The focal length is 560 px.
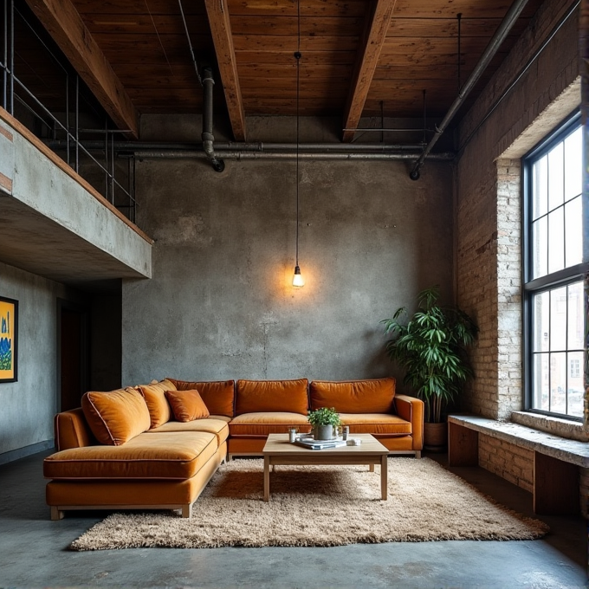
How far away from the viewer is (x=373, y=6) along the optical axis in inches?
180

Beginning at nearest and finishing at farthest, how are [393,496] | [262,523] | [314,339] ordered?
[262,523], [393,496], [314,339]

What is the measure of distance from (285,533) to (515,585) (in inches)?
54.9

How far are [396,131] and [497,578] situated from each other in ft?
18.6

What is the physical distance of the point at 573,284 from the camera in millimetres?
4691

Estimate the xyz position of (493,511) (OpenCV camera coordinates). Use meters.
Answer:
(1.44, 1.57, 4.04)

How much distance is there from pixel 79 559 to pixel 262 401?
140 inches

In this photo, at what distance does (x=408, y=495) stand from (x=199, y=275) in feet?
12.8

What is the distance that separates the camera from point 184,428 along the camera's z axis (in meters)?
5.23

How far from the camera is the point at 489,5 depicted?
16.0 feet

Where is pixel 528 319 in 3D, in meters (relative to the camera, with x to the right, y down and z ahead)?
(2.34, 0.25, 5.58)

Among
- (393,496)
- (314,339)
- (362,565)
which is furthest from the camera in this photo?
(314,339)

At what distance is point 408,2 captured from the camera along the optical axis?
482 cm

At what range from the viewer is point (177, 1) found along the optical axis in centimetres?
484

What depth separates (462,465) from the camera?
19.3 feet

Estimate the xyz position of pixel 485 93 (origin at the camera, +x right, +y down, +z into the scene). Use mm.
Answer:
(2113, -2228, 6172)

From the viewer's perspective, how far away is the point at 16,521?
395 cm

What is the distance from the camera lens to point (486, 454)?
5727 mm

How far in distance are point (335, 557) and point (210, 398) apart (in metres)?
3.64

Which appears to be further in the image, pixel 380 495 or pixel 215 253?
pixel 215 253

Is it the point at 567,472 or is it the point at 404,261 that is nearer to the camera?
the point at 567,472

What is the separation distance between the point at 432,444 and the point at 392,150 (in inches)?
145

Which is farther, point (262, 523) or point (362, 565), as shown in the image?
point (262, 523)
